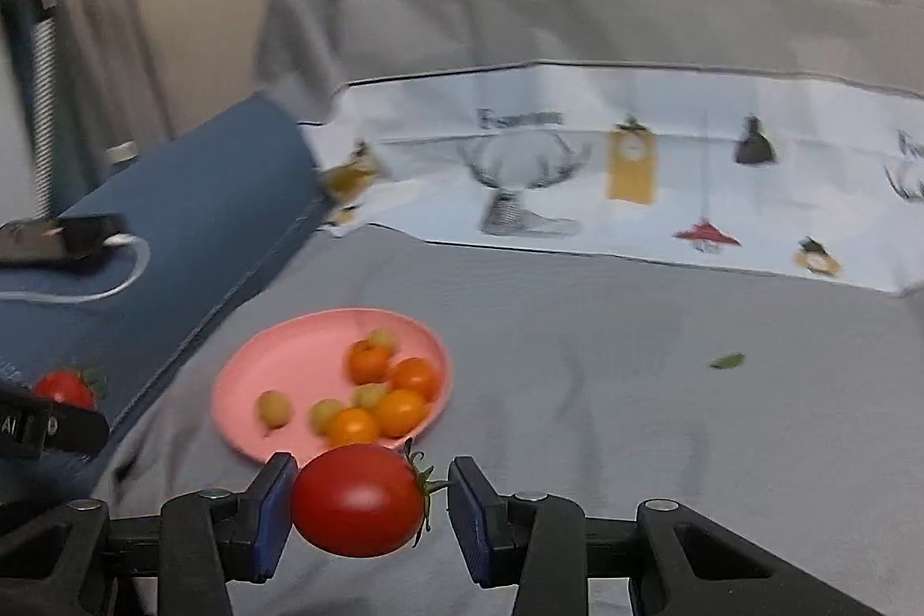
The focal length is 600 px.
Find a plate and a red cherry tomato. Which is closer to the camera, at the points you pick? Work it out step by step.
Plate: pixel (298, 358), depth ≈ 53.9 cm
Red cherry tomato: pixel (355, 498), depth ≈ 12.6 cm
Depths: 12.6 < 53.9
Closer to the camera: red cherry tomato
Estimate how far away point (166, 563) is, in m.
0.073
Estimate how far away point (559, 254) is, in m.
0.629
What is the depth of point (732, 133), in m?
0.626
